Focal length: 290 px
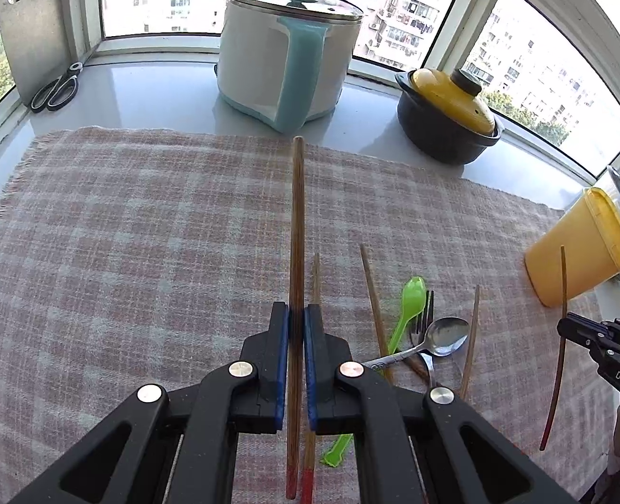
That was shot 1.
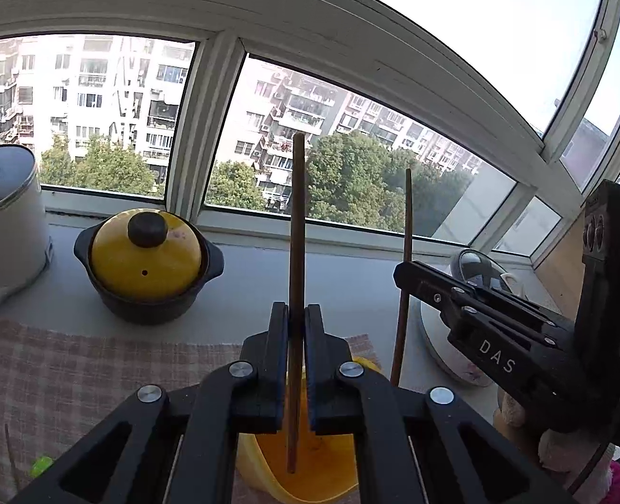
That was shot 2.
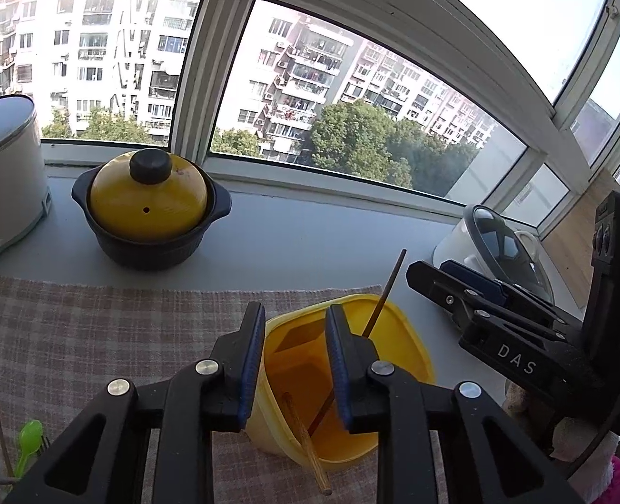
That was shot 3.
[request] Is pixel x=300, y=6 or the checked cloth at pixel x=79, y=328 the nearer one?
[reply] The checked cloth at pixel x=79, y=328
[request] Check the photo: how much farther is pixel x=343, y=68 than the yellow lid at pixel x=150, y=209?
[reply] 14.3 cm
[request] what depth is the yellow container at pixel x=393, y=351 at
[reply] 25.3 cm
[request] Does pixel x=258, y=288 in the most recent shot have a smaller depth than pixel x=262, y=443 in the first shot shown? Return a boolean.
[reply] False
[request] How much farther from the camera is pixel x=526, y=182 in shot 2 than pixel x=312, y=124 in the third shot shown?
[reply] 18.6 cm
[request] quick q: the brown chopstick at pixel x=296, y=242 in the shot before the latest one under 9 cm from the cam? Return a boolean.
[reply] False
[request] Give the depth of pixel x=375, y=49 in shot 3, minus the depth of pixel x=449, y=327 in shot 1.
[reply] 14.9 cm
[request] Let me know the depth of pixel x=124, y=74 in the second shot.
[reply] 29.8 cm
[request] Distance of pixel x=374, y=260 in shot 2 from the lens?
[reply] 66.8 cm
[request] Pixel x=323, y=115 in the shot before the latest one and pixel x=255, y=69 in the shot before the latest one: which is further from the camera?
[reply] Pixel x=323, y=115 in the shot before the latest one
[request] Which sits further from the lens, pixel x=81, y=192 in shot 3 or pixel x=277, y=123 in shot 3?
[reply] Pixel x=277, y=123 in shot 3
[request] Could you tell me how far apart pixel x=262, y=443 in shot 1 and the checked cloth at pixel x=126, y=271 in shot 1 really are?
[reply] 16.9 cm
